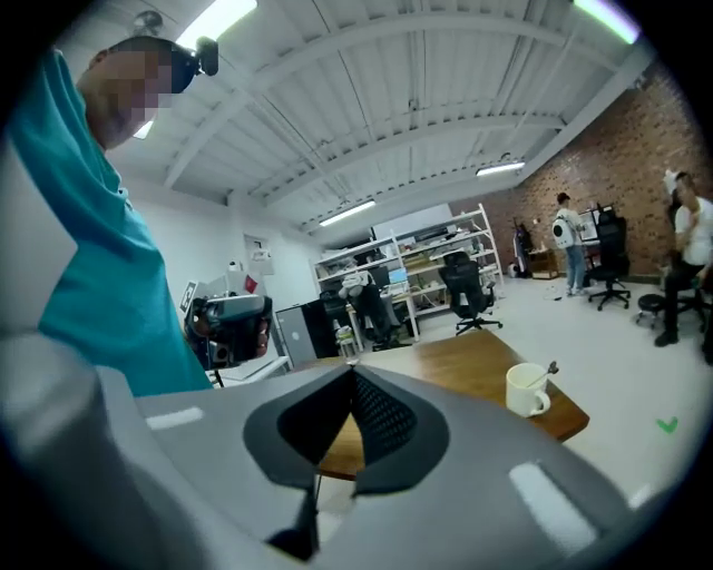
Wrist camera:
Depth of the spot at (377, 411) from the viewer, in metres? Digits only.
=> 0.079
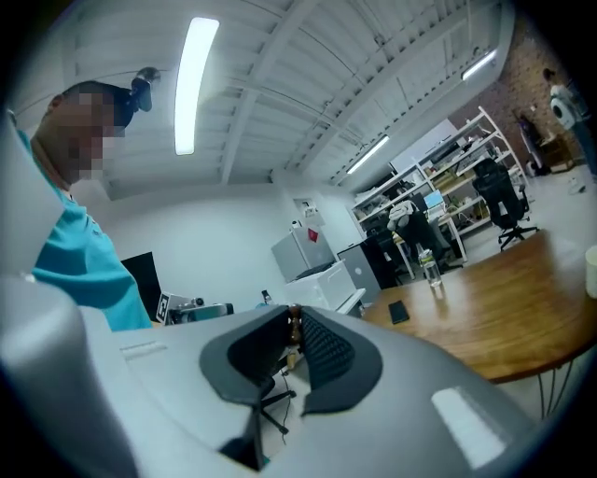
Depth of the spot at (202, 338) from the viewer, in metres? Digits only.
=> 0.051
